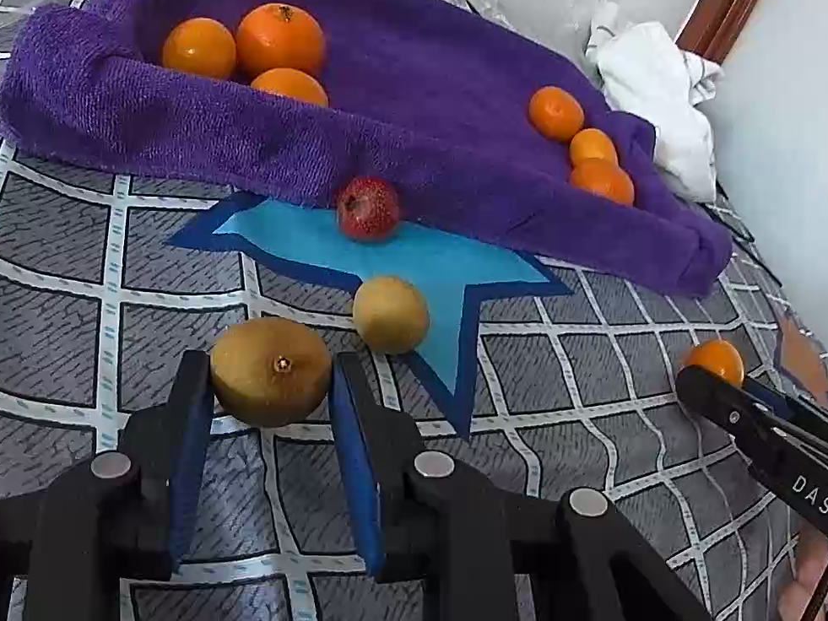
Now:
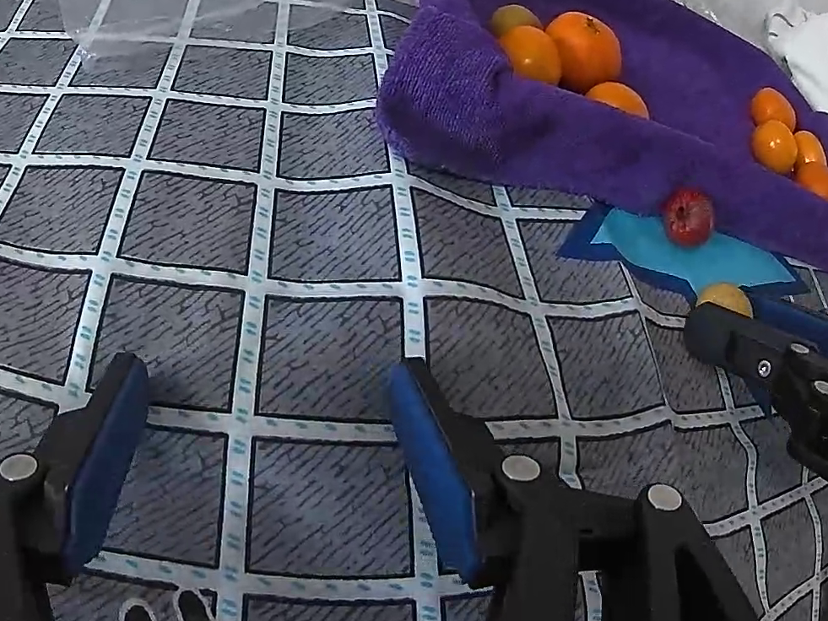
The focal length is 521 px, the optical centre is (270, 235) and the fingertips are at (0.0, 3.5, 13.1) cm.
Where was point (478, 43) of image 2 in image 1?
[91, 32]
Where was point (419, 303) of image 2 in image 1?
out of view
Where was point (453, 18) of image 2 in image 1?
[77, 9]
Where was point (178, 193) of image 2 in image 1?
out of view
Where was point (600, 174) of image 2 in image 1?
[243, 161]
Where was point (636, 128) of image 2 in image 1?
[276, 110]
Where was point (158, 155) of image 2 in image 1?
out of view
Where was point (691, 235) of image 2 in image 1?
[363, 227]
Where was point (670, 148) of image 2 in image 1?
[330, 132]
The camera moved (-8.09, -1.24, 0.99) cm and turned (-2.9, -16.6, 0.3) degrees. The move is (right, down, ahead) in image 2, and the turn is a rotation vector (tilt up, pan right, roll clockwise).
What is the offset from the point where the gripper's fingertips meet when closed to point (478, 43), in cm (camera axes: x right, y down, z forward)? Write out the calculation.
In image 1: (91, 32)
Lens distortion: too large to triangulate
Depth ≈ 15.1 cm
Right of the camera ≈ 6.8 cm
Down from the camera ≈ -6.2 cm
From the fingertips = (right, down, depth) - fingertips = (6.8, -6.2, 15.1) - (0.0, 3.5, 13.1) = (6.8, -9.7, 2.0) cm
Between the fingers? no
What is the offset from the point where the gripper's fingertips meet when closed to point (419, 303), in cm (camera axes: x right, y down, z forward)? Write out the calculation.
In image 1: out of view, so can't triangulate
Depth ≈ 13.4 cm
Right of the camera ≈ 4.0 cm
Down from the camera ≈ 1.8 cm
From the fingertips = (right, down, depth) - fingertips = (4.0, 1.8, 13.4) - (0.0, 3.5, 13.1) = (4.0, -1.7, 0.3) cm
Between the fingers? maybe
